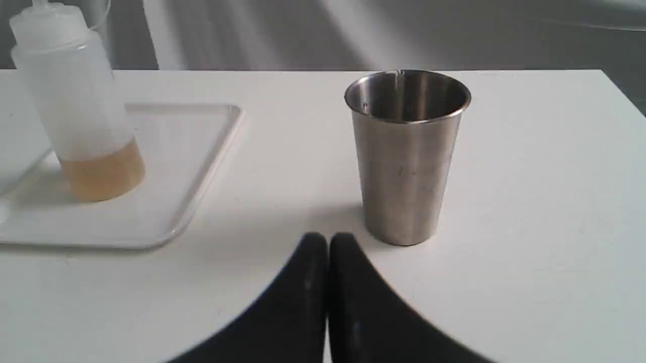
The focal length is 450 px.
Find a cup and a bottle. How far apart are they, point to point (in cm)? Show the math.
Cup: at (406, 161), depth ≈ 31.3 cm
Bottle: at (81, 106), depth ≈ 40.2 cm
Gap across the image ≈ 27.6 cm
Depth gap = 40.2 - 31.3 = 8.9 cm
Straight-line distance = sqrt(gap across the image^2 + depth gap^2) = sqrt(27.6^2 + 8.9^2) = 29.0 cm
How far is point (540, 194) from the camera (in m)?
0.434
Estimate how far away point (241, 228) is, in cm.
40.4
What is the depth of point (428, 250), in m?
0.375
